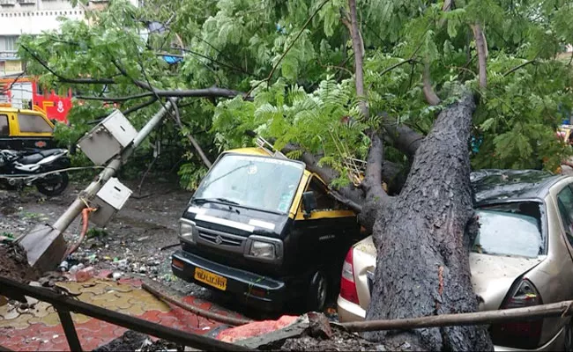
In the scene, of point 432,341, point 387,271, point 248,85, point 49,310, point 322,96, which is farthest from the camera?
point 248,85

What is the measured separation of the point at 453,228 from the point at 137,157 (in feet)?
33.1

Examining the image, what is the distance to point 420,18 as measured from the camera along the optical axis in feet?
17.0

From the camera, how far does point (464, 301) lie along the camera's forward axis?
269 centimetres

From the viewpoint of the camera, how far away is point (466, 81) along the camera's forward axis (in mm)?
5863

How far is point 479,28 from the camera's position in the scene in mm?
5531

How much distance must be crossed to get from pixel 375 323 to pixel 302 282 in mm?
2564

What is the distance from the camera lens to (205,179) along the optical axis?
571 cm

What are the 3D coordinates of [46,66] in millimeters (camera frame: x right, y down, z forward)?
(-4009, -1832, 7629)

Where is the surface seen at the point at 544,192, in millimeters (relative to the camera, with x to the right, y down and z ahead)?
(2198, 139, 3896)

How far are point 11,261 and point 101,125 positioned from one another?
2.76 m

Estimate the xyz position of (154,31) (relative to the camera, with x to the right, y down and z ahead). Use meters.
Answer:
(-3.16, -3.48, 10.98)

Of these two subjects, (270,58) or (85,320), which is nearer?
(85,320)

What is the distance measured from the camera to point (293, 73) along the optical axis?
6.29 m

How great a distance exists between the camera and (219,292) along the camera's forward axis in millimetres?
4930

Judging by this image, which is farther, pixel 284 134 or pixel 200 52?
pixel 200 52

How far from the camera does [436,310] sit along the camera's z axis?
2582mm

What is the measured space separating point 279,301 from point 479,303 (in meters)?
2.13

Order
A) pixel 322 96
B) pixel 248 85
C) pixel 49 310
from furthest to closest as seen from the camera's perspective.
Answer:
1. pixel 248 85
2. pixel 322 96
3. pixel 49 310

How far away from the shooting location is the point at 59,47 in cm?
759

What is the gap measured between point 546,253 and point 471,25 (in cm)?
334

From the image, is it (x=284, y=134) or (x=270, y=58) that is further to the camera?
(x=270, y=58)

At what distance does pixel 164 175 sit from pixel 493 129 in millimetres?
9051
